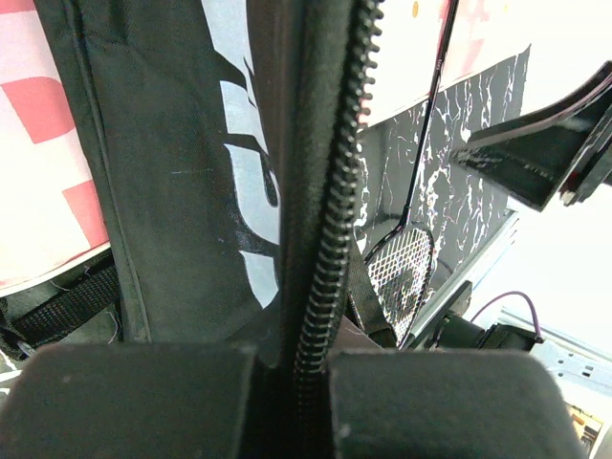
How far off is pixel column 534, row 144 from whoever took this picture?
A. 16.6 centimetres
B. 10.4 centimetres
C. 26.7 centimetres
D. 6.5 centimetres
C
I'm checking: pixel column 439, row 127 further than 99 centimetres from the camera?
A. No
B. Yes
A
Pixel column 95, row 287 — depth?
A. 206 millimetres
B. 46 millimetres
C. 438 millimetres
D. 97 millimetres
A
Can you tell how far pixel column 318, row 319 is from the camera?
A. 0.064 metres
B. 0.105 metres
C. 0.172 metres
A
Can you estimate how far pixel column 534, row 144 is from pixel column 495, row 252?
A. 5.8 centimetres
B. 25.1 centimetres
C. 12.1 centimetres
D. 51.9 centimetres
D
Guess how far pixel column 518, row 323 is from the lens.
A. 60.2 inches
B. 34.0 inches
B
